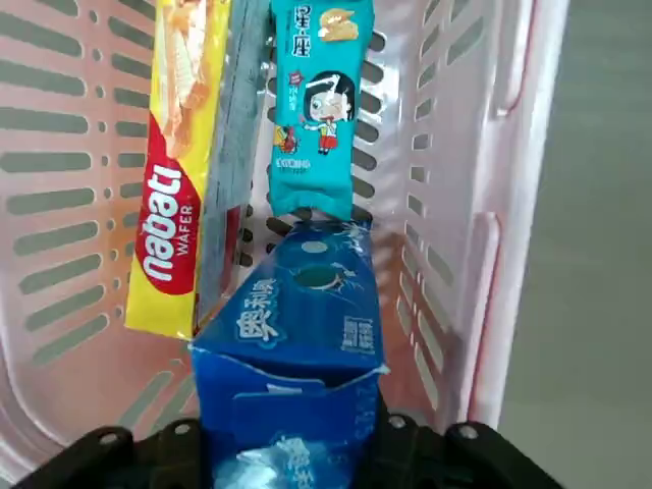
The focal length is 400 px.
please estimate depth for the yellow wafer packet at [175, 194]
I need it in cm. 17.7
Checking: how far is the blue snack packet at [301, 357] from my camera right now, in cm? 9.6
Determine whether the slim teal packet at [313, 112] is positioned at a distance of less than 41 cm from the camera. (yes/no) Yes
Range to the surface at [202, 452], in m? 0.099
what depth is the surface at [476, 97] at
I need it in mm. 126
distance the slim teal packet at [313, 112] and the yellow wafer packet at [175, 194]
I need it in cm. 9.0
